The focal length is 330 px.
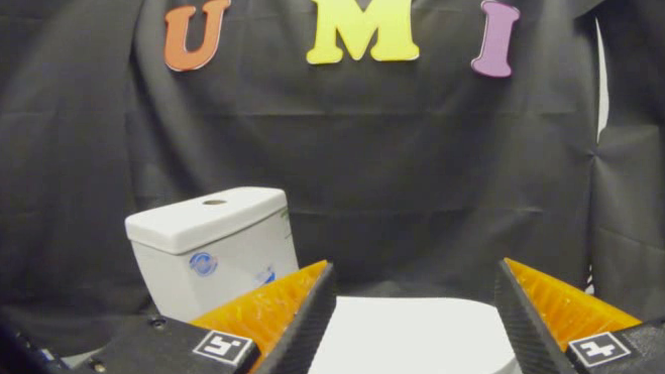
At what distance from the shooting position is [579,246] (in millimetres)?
880

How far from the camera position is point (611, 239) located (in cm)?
69.9

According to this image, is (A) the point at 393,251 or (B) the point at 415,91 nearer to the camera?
(B) the point at 415,91

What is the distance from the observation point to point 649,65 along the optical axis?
1.419 ft

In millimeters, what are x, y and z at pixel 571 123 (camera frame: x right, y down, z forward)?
(746, -213, 805)

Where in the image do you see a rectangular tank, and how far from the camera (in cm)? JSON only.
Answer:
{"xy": [212, 246], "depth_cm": 45.6}

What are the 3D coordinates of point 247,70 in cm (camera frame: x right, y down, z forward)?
(-32.6, -45.4, 106.8)

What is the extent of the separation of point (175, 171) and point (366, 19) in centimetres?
98.8

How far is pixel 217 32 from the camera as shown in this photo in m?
1.049

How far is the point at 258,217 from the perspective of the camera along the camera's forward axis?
0.601 meters

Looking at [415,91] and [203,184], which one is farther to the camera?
[203,184]

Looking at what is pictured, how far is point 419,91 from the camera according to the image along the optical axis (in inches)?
38.32

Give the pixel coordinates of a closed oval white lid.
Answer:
[414,347]

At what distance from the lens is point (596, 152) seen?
0.781 meters

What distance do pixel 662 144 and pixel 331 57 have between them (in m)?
1.025

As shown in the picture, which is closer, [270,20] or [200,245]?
[200,245]

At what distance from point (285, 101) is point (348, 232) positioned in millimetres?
576

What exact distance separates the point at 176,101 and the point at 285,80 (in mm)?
486

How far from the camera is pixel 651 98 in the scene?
1.522 feet
